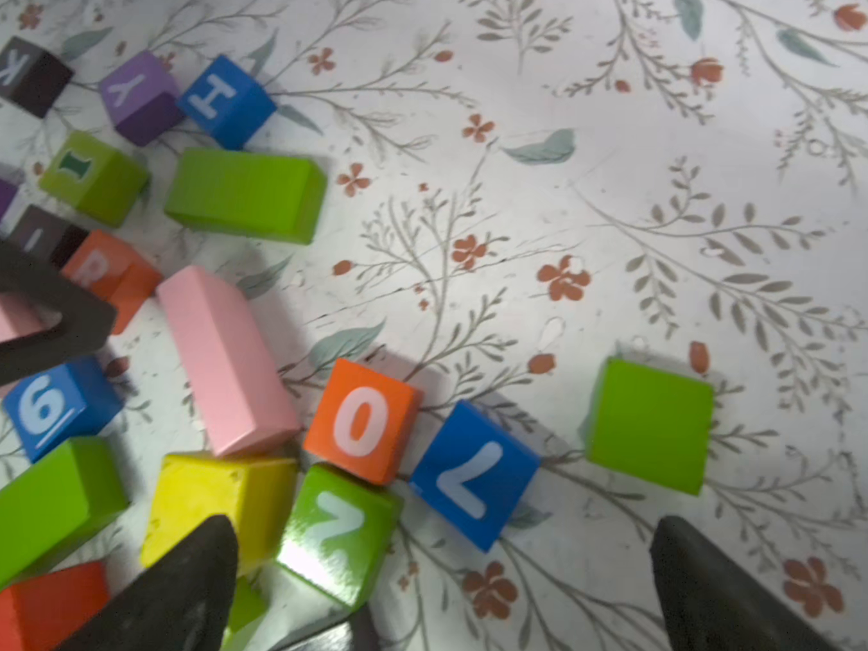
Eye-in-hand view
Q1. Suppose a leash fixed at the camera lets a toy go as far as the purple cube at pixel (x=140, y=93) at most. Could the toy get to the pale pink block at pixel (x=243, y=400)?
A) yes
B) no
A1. A) yes

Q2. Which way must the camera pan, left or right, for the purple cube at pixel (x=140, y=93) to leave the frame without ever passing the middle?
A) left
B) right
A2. B) right

